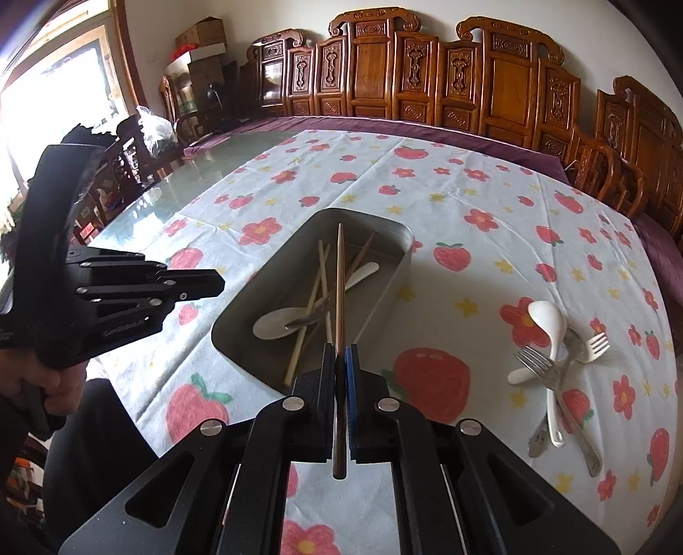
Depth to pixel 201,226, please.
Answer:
Roughly 16.7 inches from the viewpoint.
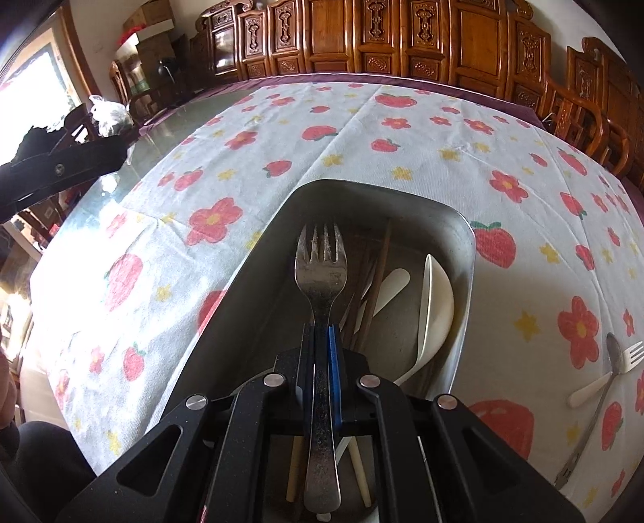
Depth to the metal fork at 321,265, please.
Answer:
Roughly 5.7 inches from the viewpoint.
